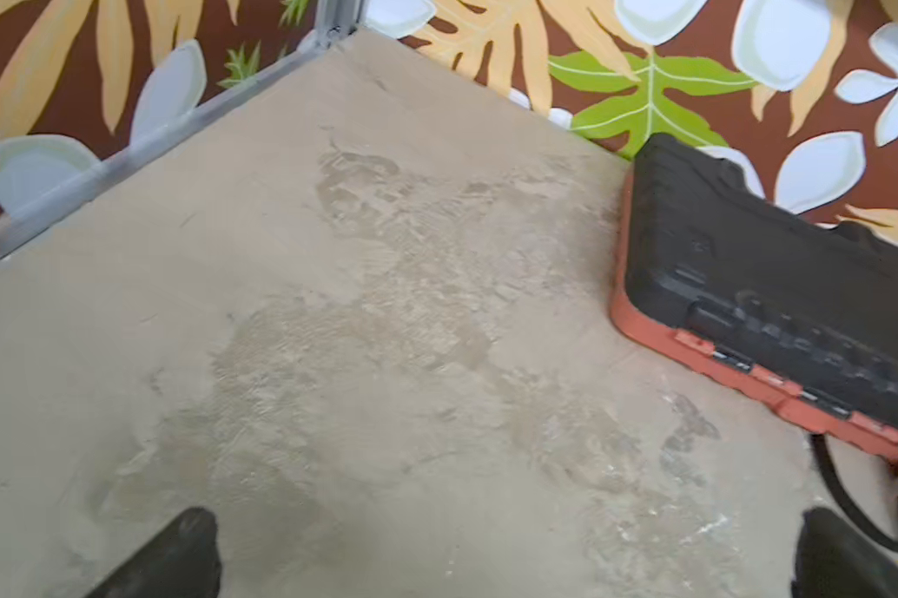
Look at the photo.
> The case located at (815, 316) — depth?
14.5 inches
> Relative to the hand, does the case located at (815, 316) fall on the left or right?
Right
